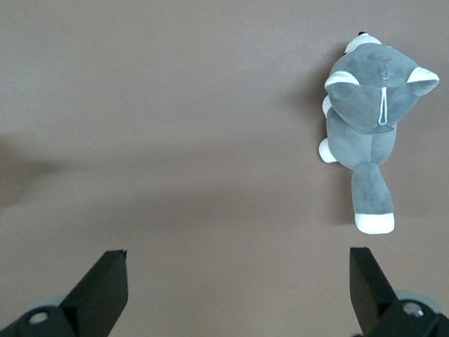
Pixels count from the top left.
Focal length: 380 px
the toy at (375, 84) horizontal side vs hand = right
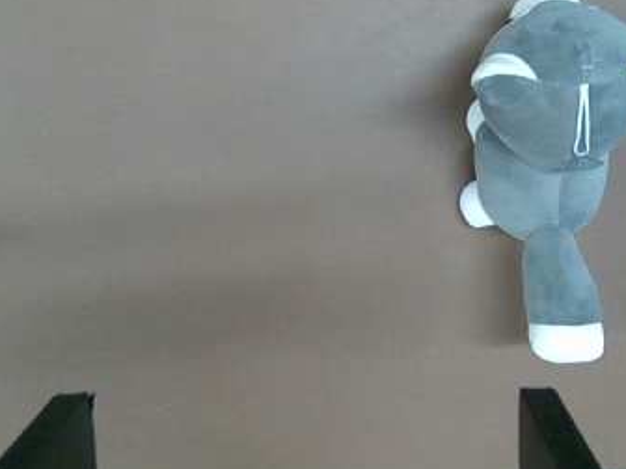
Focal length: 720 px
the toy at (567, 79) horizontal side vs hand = right
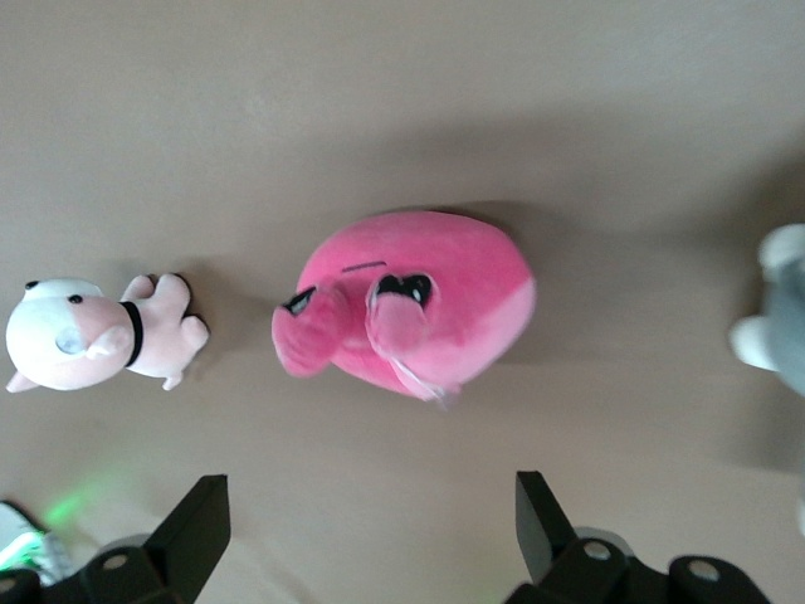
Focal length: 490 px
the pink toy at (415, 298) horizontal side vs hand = right
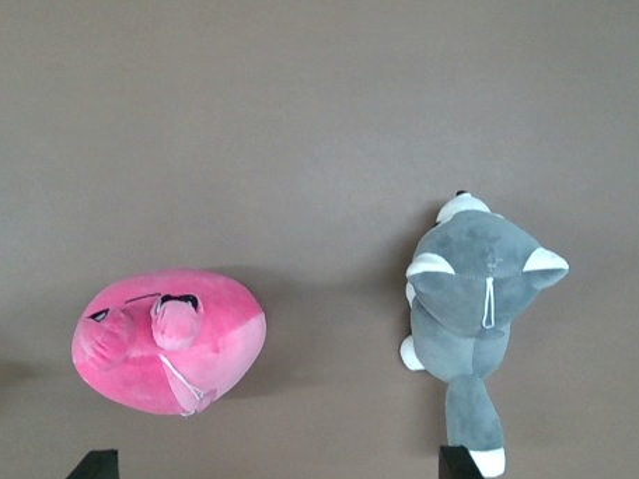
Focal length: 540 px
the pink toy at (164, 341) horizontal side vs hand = left
